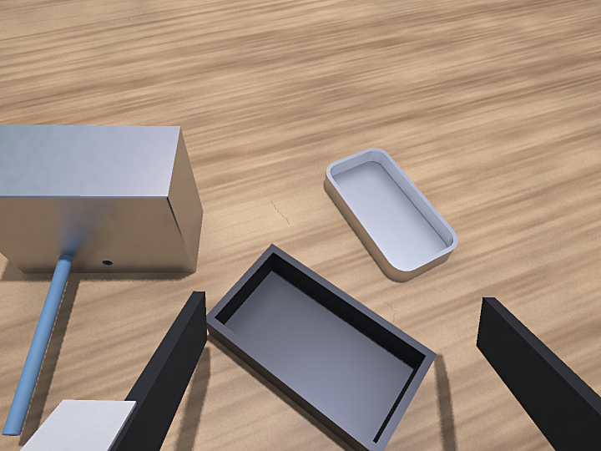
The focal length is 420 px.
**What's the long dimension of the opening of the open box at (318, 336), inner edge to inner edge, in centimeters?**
6.9

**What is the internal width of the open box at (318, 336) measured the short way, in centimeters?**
3.5

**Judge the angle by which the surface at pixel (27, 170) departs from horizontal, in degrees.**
0

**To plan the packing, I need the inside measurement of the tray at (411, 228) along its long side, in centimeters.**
6.3

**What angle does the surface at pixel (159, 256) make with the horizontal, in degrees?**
90

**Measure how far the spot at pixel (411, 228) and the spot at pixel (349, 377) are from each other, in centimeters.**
7.6

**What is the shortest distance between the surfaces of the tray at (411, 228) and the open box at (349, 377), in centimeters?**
2.6

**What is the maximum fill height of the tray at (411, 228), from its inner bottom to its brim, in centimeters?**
0.8

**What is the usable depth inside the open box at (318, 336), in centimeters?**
1.4

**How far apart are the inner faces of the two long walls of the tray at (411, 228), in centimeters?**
3.1

